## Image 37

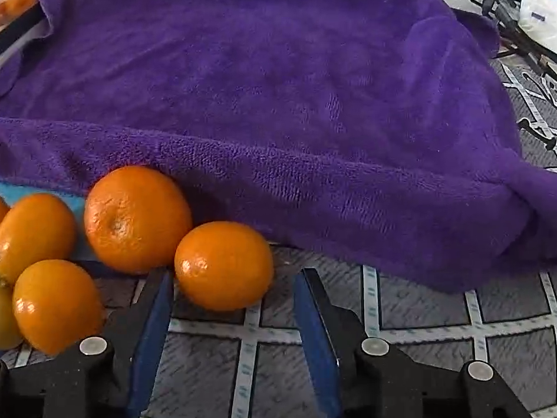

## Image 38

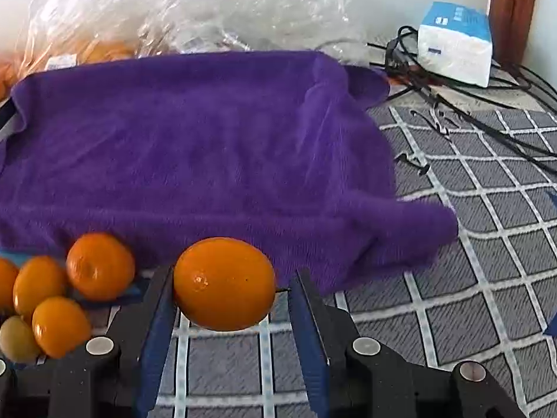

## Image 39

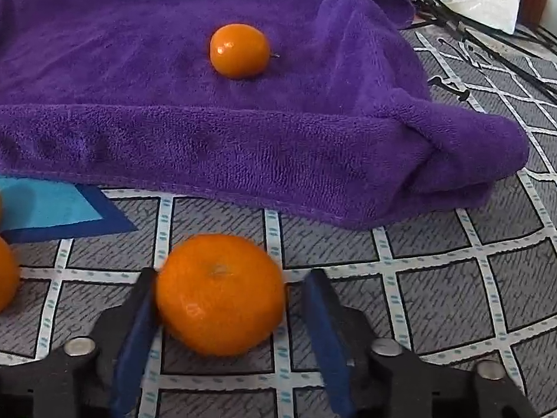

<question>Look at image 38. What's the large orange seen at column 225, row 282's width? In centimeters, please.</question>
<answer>My estimate is 3 cm.</answer>
